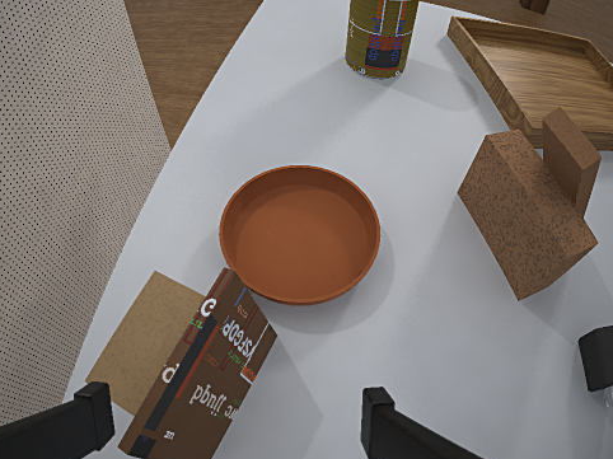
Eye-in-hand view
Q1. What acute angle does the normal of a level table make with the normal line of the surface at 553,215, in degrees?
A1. approx. 0 deg

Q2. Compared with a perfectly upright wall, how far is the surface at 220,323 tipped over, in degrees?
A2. approx. 14 deg

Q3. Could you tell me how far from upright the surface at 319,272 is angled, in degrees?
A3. approx. 90 deg

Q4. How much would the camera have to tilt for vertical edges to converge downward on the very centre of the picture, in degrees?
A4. approx. 32 deg

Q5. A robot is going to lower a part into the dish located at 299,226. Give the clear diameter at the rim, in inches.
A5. approx. 4.6 inches

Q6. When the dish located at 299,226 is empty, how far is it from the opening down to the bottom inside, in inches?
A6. approx. 0.7 inches

